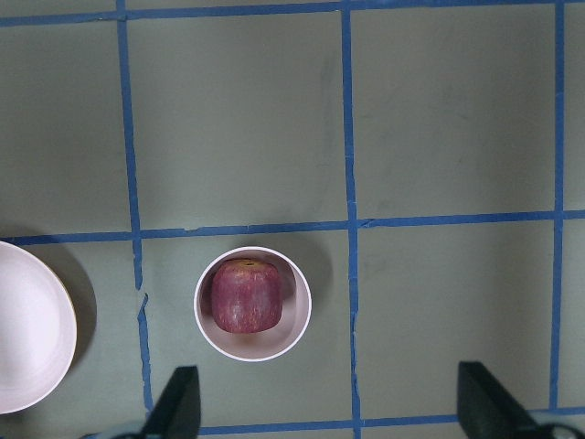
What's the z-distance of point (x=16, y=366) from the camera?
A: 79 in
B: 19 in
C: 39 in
B
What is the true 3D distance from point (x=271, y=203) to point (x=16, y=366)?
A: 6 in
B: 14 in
B
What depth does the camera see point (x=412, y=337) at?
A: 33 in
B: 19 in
B
